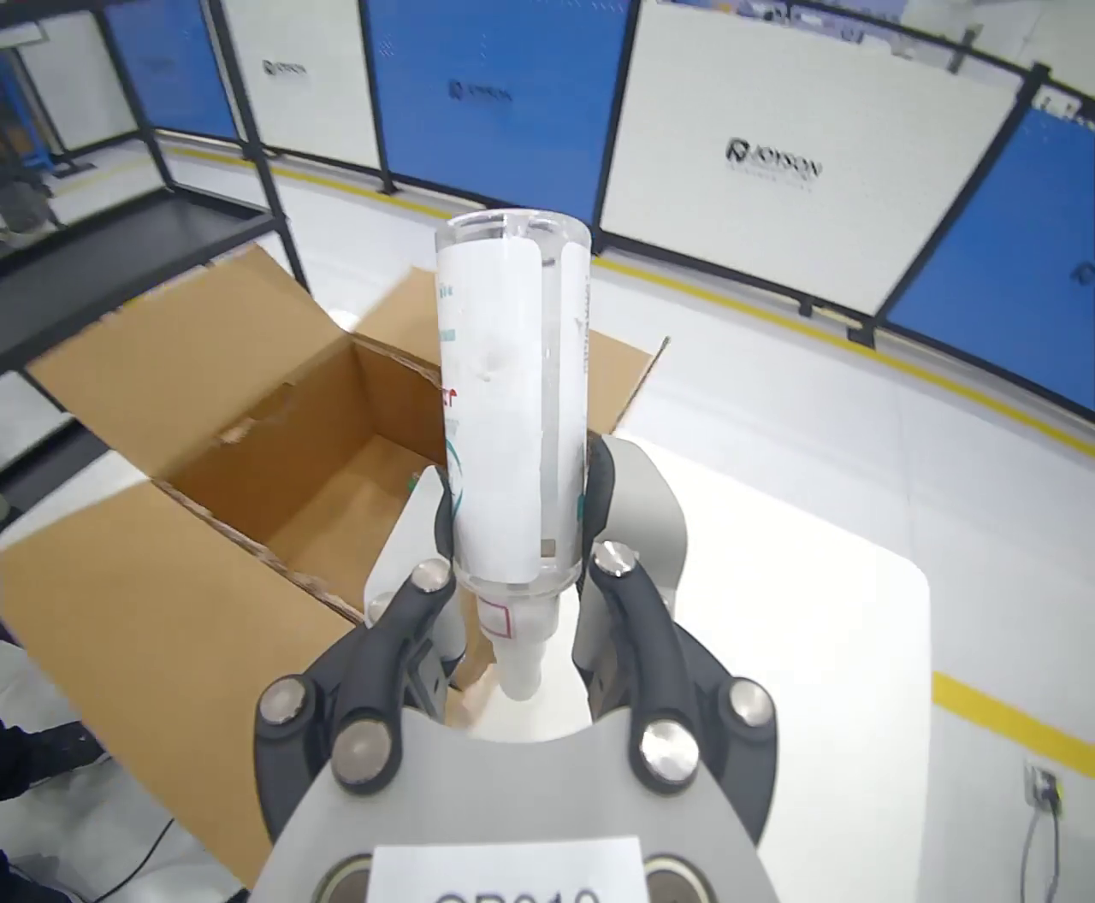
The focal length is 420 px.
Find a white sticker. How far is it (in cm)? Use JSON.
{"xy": [509, 868], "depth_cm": 4.8}
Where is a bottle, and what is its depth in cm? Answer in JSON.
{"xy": [560, 342], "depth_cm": 9.4}
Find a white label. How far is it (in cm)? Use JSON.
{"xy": [492, 402], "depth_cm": 9.4}
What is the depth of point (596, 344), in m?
0.420
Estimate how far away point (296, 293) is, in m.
0.416
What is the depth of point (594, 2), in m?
1.646
